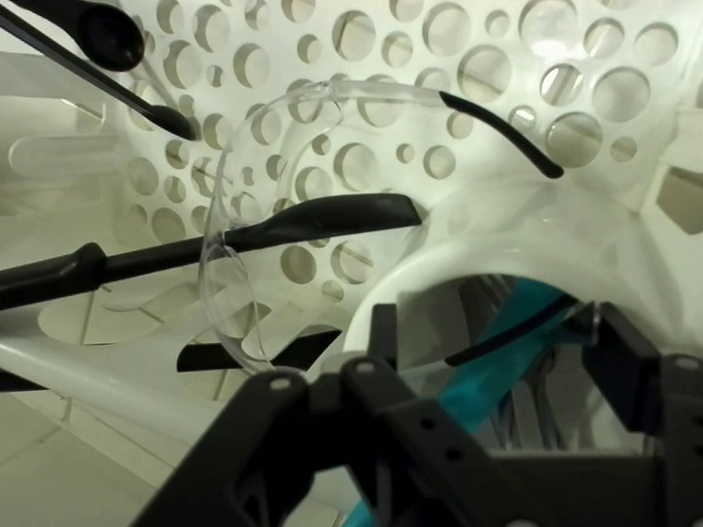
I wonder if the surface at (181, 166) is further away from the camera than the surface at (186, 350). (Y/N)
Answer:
Y
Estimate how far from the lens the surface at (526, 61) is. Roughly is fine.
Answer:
That's 24 centimetres.
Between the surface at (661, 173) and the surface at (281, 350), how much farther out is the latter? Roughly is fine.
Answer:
It's 5 centimetres farther away.
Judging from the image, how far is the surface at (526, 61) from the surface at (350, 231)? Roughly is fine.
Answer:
approx 11 centimetres
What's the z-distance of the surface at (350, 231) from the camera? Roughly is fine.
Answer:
Approximately 25 centimetres.
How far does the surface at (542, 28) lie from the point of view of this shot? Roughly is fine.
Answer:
The camera is 23 centimetres from the surface at (542, 28).
